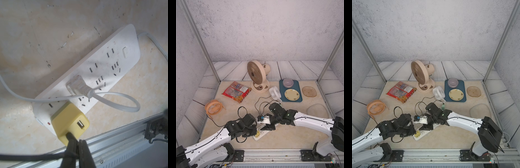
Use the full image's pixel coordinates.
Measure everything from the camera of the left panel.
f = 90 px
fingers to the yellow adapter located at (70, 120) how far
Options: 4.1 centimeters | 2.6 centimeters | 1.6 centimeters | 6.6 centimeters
2.6 centimeters

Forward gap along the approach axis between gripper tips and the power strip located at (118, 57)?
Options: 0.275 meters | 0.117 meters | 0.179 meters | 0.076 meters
0.117 meters

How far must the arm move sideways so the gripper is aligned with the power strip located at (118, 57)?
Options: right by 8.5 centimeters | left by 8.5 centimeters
right by 8.5 centimeters

